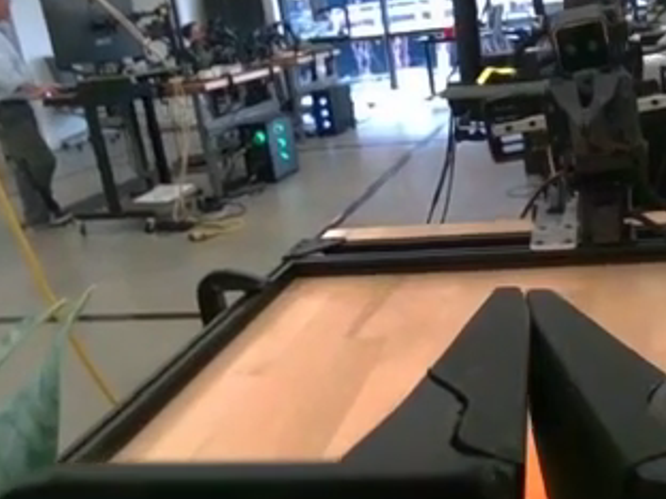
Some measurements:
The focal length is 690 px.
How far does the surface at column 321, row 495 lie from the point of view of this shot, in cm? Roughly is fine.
4 cm

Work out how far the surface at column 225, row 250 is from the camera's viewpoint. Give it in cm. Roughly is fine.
377 cm

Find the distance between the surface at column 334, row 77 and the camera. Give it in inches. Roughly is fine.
209 in

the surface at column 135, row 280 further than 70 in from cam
yes

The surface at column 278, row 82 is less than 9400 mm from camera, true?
yes

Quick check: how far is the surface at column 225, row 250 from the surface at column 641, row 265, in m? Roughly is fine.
3.20 m

